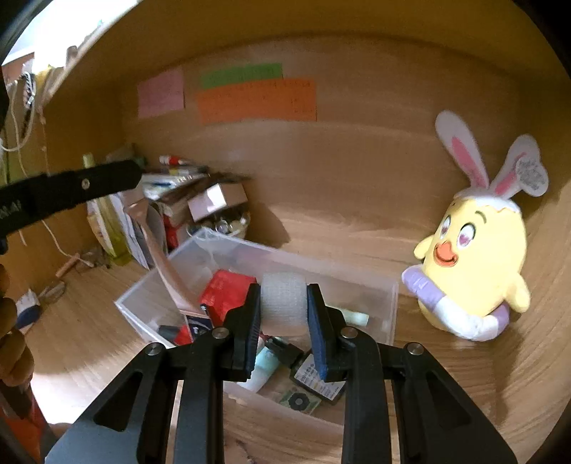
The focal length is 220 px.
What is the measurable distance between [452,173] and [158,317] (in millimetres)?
442

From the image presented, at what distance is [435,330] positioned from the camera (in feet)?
0.730

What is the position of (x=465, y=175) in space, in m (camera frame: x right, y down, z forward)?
(0.264, -0.089, 0.226)

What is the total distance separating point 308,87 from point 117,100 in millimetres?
468

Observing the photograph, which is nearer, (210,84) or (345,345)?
(345,345)

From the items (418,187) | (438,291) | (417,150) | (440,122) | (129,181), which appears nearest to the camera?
(129,181)

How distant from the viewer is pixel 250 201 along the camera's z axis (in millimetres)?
387

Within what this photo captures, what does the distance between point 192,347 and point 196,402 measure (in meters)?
0.026

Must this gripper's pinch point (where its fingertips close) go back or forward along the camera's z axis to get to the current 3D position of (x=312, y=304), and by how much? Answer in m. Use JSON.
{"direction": "back", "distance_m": 0.027}

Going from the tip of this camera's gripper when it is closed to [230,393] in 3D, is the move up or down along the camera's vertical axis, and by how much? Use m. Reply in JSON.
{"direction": "down", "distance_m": 0.123}

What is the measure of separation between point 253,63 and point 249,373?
14.20 inches

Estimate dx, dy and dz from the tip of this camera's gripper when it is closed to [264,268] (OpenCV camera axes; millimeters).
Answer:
(-22, 3, 151)

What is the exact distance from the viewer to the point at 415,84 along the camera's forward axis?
19.6 cm

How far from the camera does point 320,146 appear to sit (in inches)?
11.67

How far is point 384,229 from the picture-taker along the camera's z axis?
12.84 inches

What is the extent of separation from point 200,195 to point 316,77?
24.7cm

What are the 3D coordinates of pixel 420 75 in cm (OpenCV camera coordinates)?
(18.1, -21.0, 18.5)

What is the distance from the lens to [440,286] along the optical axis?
191 millimetres

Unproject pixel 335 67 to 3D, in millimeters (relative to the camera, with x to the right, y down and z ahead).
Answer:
(72, -227, 224)

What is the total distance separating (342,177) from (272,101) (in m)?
0.153

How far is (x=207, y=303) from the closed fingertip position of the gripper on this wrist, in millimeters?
153

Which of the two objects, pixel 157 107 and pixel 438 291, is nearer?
pixel 438 291

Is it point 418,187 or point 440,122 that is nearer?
point 440,122

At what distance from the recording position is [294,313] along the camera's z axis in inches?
4.40

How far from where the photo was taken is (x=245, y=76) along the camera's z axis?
268 mm

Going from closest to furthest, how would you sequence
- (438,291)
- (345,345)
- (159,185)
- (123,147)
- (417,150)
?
(345,345) < (438,291) < (417,150) < (159,185) < (123,147)

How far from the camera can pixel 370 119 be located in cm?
24.9
